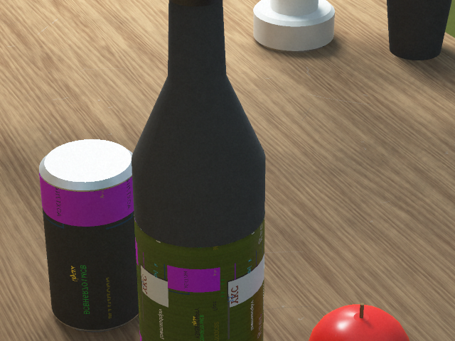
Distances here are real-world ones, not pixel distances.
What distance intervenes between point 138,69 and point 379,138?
26.8cm

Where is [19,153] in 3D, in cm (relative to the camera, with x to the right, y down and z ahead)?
(-18.3, -1.5, 108.6)

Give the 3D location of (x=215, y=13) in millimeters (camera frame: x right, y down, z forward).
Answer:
(-6, -82, 645)

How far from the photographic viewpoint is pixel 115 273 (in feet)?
2.75

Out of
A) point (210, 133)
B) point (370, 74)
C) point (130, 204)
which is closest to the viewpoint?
point (210, 133)

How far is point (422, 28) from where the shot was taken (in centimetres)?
122.7

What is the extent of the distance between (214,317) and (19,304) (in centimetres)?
23.2

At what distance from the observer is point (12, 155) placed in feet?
3.55

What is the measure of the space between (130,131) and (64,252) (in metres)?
0.30

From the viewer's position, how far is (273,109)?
3.792ft

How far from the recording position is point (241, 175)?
0.67 m

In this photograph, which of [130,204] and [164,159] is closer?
[164,159]

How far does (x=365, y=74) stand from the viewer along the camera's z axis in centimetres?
122.1

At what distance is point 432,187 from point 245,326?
35.5 cm

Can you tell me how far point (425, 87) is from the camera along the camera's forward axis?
1195 millimetres

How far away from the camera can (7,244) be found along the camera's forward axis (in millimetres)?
960

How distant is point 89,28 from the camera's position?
1.32 m

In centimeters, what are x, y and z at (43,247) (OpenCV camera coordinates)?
(-14.2, 6.0, 95.6)

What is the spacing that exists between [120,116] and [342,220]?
0.26m

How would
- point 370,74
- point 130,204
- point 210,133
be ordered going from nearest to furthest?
1. point 210,133
2. point 130,204
3. point 370,74

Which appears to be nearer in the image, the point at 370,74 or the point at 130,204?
the point at 130,204

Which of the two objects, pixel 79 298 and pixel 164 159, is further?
pixel 79 298

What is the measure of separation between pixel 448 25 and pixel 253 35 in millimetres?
2234
